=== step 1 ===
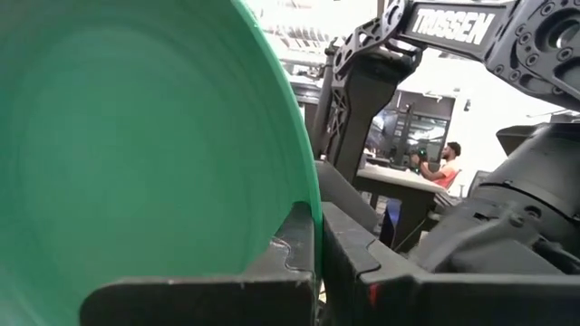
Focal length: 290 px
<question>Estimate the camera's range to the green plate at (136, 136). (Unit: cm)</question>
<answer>14.5</answer>
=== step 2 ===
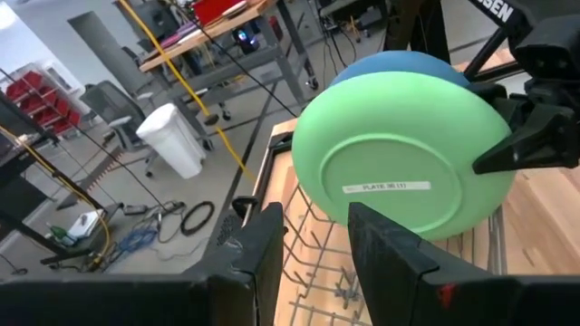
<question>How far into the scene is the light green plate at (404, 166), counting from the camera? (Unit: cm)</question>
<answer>30.0</answer>
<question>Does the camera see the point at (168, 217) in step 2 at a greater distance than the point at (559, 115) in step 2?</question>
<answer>Yep.</answer>
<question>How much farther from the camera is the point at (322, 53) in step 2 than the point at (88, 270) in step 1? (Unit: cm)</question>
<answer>356.8</answer>
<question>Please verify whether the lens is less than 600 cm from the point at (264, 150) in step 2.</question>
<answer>Yep.</answer>
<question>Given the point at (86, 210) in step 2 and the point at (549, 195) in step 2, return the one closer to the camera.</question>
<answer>point at (549, 195) in step 2</answer>
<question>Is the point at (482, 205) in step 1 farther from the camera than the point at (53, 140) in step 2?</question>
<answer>Nope.</answer>
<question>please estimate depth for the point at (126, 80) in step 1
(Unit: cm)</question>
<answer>13.7</answer>
